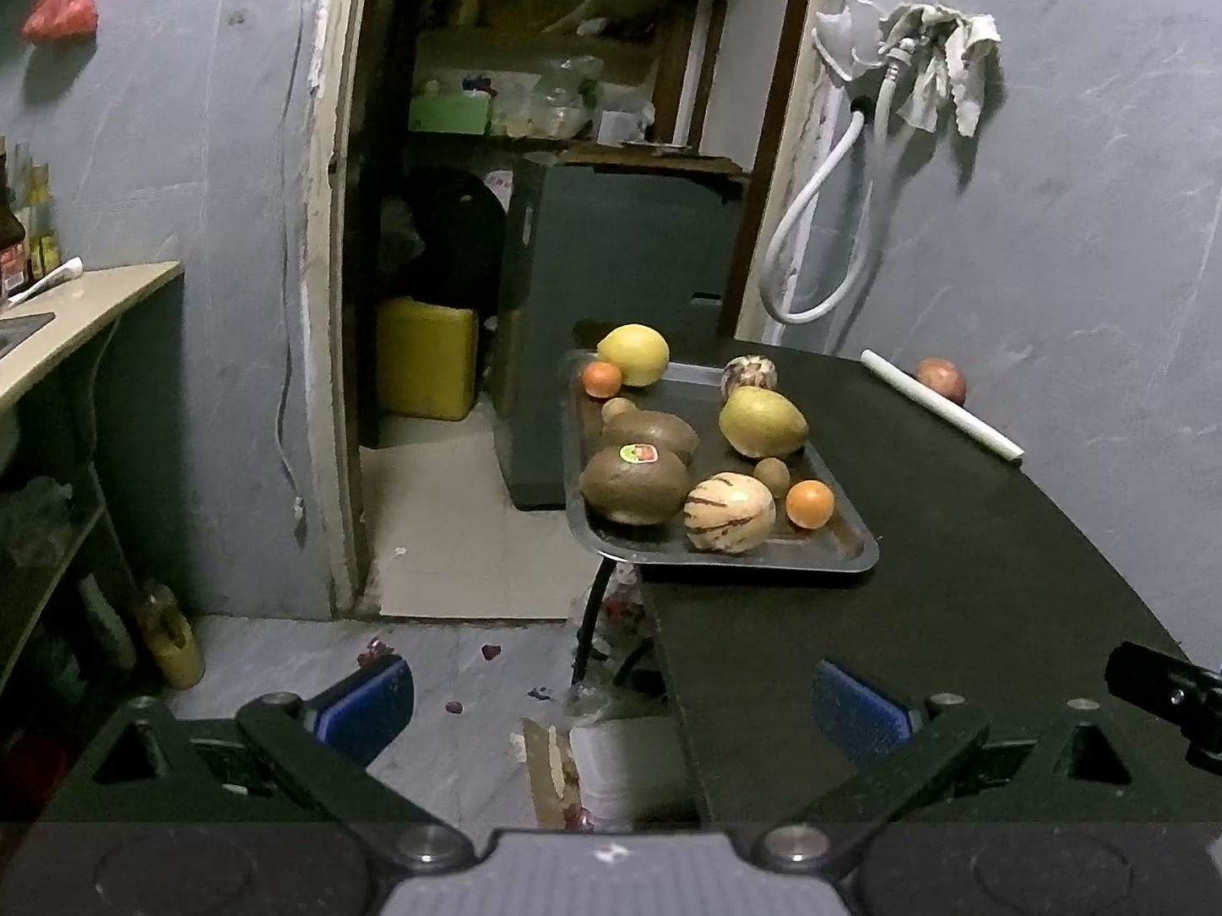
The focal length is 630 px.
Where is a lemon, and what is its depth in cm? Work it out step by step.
Pixel: (633, 353)
Opposite edges: (611, 330), (661, 379)
Apparent size = √((661 − 611)² + (379 − 330)²) = 70 px
Real size ≈ 6.1 cm
Distance = focal length × real size ÷ apparent size = 630 × 6.1 ÷ 70 = 54.9 cm
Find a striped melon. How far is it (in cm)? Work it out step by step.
Pixel: (728, 513)
Opposite edges: (683, 507), (776, 518)
Apparent size = √((776 − 683)² + (518 − 507)²) = 94 px
Real size ≈ 5.5 cm
Distance = focal length × real size ÷ apparent size = 630 × 5.5 ÷ 94 = 36.9 cm
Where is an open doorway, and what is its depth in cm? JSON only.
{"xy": [557, 178], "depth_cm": 113.1}
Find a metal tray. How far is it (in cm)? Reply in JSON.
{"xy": [849, 554], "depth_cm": 39.7}
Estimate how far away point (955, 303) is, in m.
0.699
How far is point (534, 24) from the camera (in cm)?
157.7
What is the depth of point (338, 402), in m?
0.989
